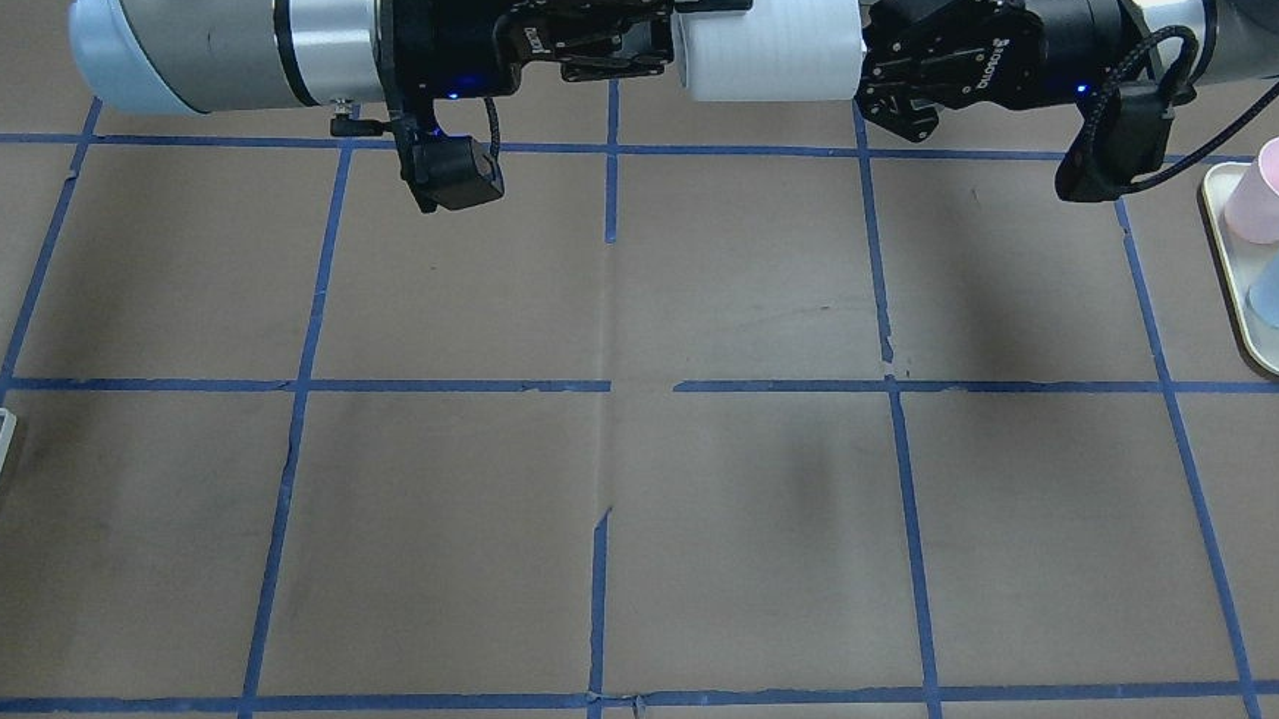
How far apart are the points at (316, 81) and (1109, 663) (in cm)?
68.8
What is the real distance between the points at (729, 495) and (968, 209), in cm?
35.4
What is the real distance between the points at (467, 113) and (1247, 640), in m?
0.792
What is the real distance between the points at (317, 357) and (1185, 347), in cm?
74.8
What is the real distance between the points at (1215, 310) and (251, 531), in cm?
83.0
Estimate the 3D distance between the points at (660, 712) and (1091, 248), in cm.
55.3
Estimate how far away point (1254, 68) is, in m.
0.584
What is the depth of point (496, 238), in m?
0.918
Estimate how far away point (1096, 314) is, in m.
0.904
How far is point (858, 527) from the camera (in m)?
0.804
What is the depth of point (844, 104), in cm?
100.9
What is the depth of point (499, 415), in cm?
83.5
